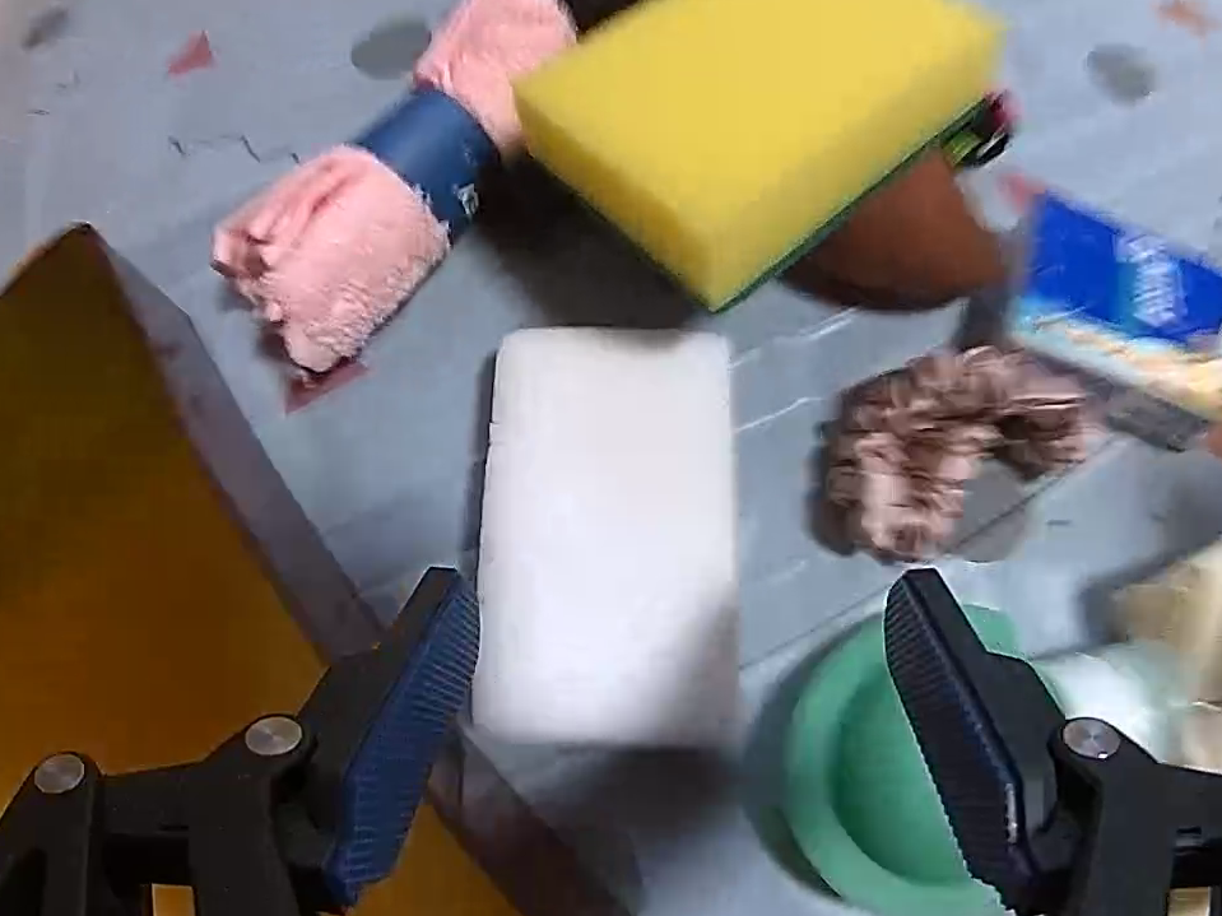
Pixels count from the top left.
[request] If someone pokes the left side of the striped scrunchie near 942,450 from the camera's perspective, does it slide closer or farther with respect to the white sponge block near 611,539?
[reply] Farther
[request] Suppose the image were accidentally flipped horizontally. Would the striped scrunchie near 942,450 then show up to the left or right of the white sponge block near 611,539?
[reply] Left
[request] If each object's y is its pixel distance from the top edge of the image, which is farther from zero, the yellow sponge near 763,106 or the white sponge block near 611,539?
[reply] The white sponge block
